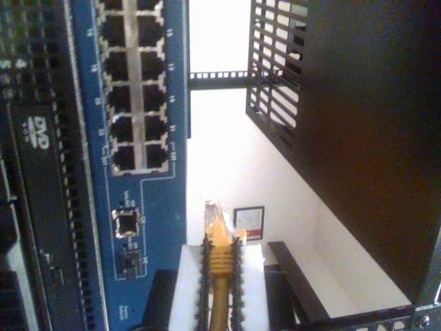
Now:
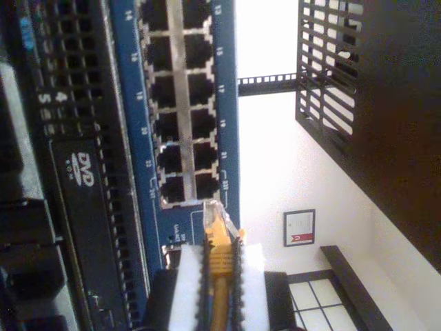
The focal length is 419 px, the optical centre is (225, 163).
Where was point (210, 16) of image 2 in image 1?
[161, 1]
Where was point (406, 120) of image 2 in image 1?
[340, 113]
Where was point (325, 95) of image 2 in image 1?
[273, 90]
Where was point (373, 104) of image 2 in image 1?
[313, 98]
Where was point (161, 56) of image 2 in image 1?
[115, 34]
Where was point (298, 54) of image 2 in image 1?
[249, 50]
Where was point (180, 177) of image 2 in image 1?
[131, 147]
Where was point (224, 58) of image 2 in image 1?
[173, 39]
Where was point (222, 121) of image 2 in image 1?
[171, 96]
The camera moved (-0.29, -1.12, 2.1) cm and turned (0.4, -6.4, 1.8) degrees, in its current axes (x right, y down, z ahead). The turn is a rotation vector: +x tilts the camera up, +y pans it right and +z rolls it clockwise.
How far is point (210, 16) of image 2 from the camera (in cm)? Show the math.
Same point in image 1: (161, 1)
Lens distortion: small
Corrected for the turn = (161, 1) rotated by (-0.4, 6.4, -1.8) degrees = (203, 7)
Disparity in y = 7 - 16 = -9 px, too small to triangulate
Estimated depth ≈ 15.1 cm
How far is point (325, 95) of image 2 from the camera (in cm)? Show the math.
Same point in image 1: (273, 90)
Lens distortion: small
Corrected for the turn = (273, 90) rotated by (-0.4, 6.4, -1.8) degrees = (319, 89)
Disparity in x = 319 - 325 = -6 px, too small to triangulate
Estimated depth ≈ 51.8 cm
